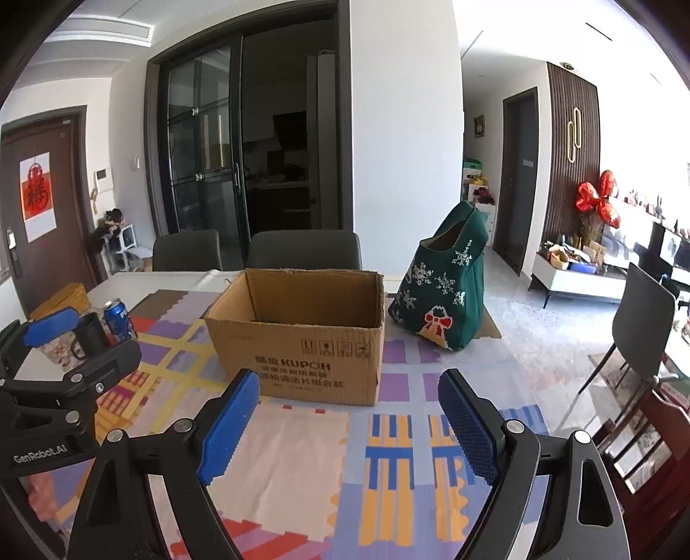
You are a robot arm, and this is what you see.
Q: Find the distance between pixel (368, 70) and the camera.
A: 102.6 cm.
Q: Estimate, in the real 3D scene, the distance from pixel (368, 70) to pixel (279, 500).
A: 165.2 cm.
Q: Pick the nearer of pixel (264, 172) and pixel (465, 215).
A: Pixel (465, 215).
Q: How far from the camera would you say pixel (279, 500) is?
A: 23.7 cm.
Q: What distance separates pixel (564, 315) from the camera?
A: 179.1 cm.
